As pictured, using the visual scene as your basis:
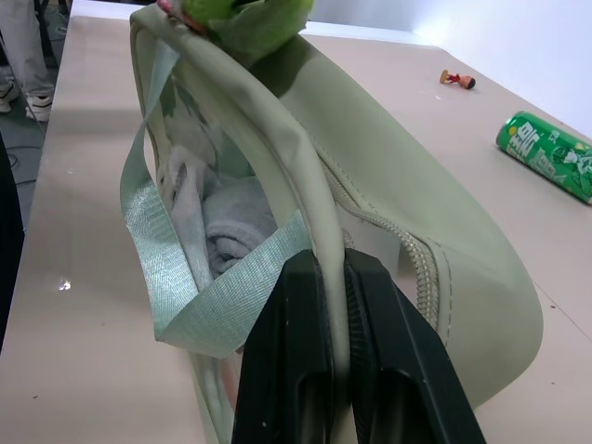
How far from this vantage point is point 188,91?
0.517 ft

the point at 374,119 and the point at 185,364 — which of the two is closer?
the point at 374,119

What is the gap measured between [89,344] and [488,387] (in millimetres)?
205

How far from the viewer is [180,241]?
0.178m

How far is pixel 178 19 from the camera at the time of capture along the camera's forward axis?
13.8 centimetres

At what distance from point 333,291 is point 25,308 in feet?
0.734

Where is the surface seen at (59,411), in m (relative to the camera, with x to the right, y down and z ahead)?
(-0.120, 0.096, 0.184)

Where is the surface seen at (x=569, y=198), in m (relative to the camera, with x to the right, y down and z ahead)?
(0.332, -0.029, 0.445)

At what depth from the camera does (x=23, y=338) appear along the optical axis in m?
0.206

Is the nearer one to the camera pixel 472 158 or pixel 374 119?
pixel 374 119

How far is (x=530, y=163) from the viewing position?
473mm

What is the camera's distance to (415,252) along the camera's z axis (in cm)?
9.0

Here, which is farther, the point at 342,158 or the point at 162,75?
the point at 162,75

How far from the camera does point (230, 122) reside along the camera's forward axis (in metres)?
0.129

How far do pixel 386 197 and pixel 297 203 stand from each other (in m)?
0.027

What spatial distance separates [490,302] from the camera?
0.309 feet

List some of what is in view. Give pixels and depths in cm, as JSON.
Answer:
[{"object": "green strap", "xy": [218, 311], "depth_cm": 10.5}]
